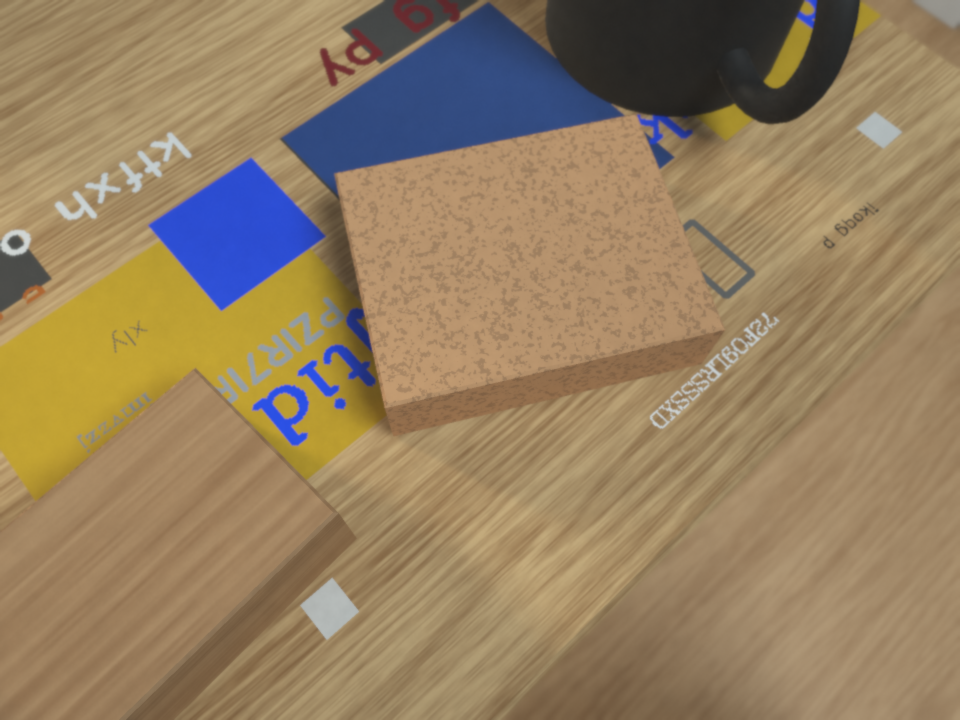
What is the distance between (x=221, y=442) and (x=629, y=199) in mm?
125

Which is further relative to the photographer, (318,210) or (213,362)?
(318,210)

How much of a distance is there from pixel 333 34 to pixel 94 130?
0.086 metres

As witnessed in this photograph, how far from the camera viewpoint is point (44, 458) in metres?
0.214

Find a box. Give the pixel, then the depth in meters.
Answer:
(523, 272), 0.210 meters

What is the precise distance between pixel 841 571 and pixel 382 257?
105.5cm

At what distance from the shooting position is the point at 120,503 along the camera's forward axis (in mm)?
177

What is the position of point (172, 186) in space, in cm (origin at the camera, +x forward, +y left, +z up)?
(24.9, 9.7, 5.5)

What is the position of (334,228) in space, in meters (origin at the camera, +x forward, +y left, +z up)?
(0.243, 0.045, 0.041)

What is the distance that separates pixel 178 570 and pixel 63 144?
6.23 inches

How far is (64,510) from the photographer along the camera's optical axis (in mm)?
176

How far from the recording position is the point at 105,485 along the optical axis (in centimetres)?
17.8

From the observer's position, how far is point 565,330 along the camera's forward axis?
0.203 m

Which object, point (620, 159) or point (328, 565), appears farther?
point (620, 159)

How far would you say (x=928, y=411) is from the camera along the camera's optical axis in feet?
3.827

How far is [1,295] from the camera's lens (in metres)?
0.233

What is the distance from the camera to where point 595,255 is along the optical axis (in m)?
0.212

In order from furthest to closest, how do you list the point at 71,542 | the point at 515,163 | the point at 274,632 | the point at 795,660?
the point at 795,660 > the point at 515,163 > the point at 274,632 > the point at 71,542
